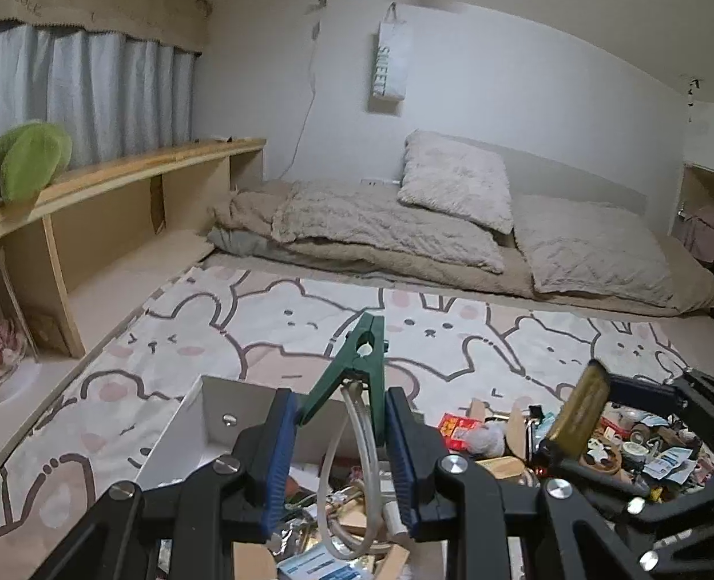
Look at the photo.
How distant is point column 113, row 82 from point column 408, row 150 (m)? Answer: roughly 0.991 meters
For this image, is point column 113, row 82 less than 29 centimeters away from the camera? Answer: no
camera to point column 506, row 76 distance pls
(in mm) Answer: Its depth is about 1069 millimeters.
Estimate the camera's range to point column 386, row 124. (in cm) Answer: About 120.7 centimeters.
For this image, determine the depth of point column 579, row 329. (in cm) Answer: It's about 79.2 centimeters away.
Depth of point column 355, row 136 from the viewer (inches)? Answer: Point column 355, row 136 sits about 48.7 inches away.
